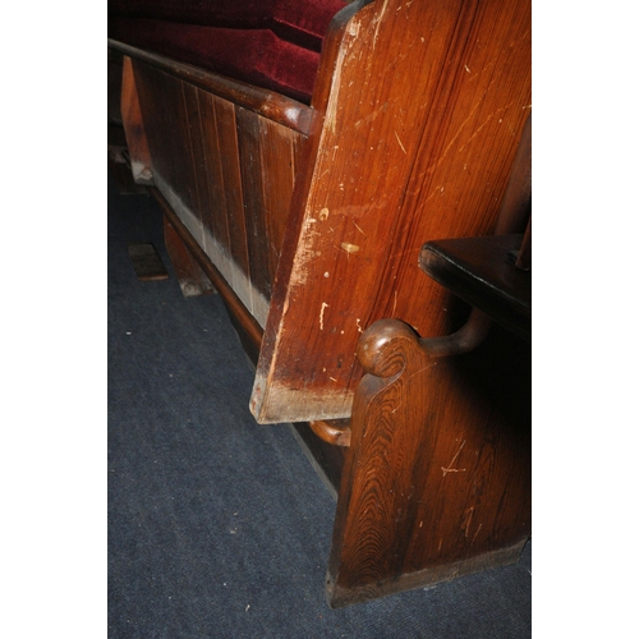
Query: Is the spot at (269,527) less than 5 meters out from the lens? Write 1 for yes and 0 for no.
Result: 1
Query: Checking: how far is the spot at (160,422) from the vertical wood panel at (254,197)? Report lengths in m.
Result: About 0.9 meters.
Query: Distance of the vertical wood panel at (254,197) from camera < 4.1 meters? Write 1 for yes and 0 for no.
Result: 1
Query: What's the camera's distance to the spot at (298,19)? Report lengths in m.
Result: About 1.7 meters.
